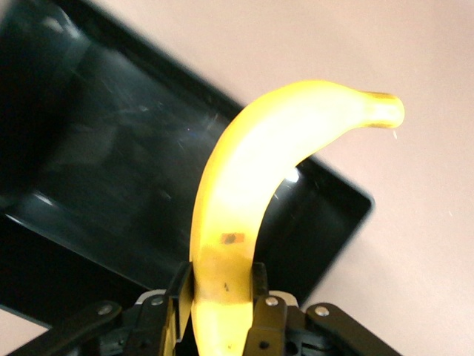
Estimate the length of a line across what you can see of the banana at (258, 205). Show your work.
Actual size ≈ 12.6 cm
Endpoints: (194, 299), (341, 85)
Apparent size = sqrt((341 - 194)^2 + (299 - 85)^2) = 260 px
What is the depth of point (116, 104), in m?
0.305
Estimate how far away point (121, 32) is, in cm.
24.0
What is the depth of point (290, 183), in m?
0.344
